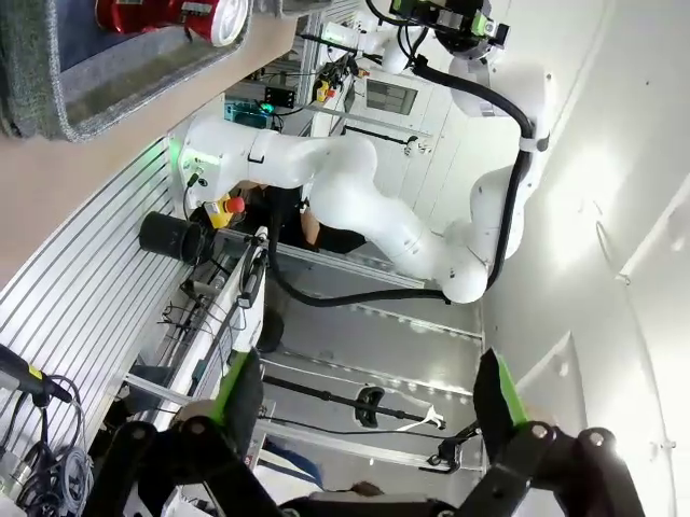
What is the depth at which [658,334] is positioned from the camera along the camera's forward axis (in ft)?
5.10

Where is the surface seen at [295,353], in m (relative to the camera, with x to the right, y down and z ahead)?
(-0.446, 0.733, 3.092)

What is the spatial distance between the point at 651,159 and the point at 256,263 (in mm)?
2297

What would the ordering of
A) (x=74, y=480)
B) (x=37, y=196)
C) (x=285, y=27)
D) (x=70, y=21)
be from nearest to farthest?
(x=70, y=21), (x=37, y=196), (x=74, y=480), (x=285, y=27)

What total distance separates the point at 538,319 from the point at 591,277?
656 millimetres

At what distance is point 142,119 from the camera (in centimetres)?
36.8

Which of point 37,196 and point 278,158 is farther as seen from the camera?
point 278,158

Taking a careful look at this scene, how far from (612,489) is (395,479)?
113.14 inches

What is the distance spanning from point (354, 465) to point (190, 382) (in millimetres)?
2063

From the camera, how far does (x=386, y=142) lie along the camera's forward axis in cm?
352.6

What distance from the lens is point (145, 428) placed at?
3.52 inches

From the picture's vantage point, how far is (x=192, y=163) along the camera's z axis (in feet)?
2.40

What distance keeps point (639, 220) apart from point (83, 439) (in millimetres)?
2646

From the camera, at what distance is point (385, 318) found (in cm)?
345.4

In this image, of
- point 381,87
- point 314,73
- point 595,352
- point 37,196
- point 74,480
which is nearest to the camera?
point 37,196

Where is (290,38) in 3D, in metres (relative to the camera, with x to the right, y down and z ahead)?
(-0.133, -0.494, 0.754)

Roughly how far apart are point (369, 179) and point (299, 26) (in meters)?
1.24

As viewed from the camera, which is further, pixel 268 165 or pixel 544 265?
pixel 544 265

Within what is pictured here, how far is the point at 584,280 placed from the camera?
234.7 cm

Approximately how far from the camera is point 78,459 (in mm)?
532

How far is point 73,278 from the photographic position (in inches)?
19.59

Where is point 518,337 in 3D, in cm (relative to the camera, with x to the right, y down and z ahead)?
(139.6, 62.2, 303.5)

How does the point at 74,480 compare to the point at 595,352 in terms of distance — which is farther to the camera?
the point at 595,352
